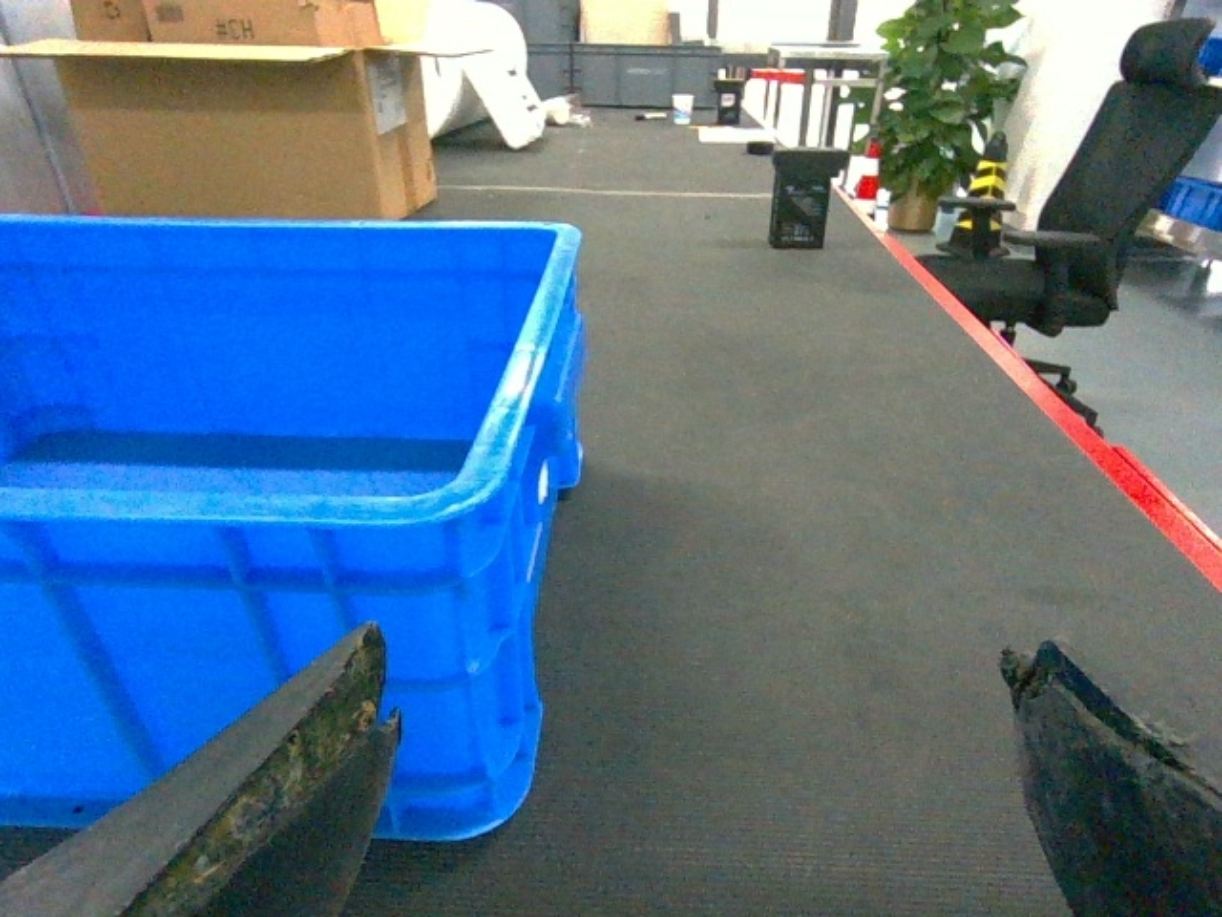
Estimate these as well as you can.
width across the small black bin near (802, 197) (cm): 8.0
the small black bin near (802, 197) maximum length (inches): 5.2
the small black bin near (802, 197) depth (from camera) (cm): 107.4
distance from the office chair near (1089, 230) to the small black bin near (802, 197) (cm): 150.4
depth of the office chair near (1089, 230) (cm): 211.7
